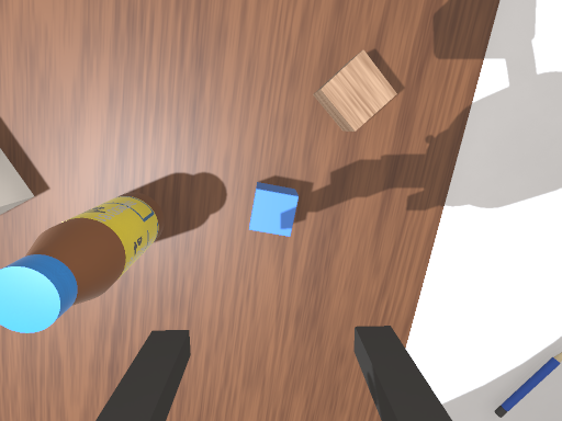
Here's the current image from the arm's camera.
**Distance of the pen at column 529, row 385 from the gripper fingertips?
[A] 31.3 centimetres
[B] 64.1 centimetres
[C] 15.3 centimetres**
[A]

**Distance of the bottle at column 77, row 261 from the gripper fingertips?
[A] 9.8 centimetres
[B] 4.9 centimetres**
[A]

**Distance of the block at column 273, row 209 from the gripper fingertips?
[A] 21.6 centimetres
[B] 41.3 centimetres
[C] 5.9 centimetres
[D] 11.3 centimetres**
[D]

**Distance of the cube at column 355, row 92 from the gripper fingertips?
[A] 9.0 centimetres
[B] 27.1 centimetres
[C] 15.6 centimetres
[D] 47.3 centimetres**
[C]

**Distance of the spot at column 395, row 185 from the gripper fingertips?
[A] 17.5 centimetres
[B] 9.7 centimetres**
[A]

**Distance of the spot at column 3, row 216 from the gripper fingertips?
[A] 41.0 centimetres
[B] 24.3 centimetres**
[B]

